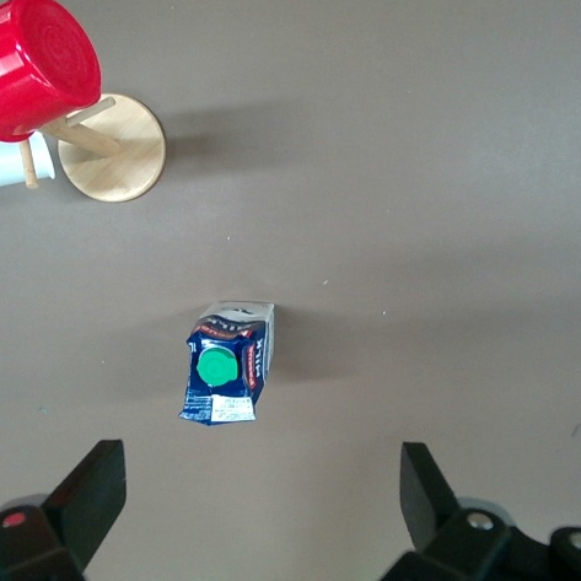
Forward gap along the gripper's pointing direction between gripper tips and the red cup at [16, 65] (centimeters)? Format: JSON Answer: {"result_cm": 12.4}
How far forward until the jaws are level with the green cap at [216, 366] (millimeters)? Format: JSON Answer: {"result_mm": 238}
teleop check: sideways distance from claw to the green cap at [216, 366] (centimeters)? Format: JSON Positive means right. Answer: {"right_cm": -5.4}
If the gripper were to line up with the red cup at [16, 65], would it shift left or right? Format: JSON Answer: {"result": "left"}
